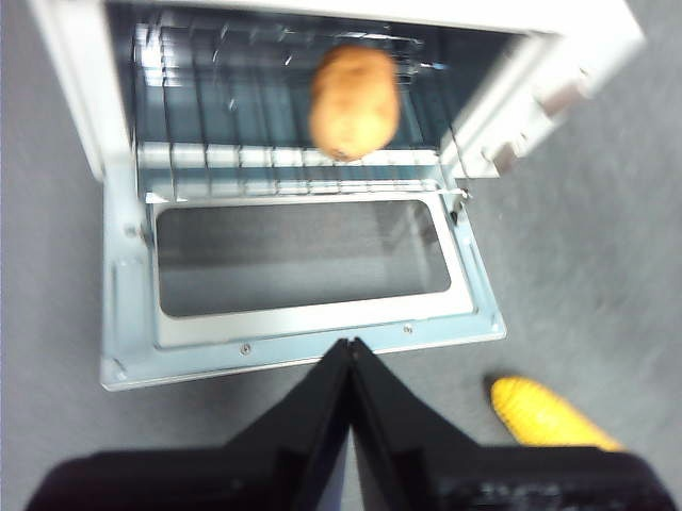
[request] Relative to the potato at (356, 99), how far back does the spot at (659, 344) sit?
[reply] About 169 mm
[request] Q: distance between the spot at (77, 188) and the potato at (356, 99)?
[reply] About 239 mm
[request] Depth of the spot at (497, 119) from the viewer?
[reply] About 386 mm
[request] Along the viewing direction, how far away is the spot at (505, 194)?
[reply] About 510 mm
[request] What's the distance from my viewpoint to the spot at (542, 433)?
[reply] About 379 mm
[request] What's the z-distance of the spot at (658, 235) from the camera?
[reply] About 546 mm
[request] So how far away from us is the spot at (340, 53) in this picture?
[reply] About 333 mm
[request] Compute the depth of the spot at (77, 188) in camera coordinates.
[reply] About 391 mm
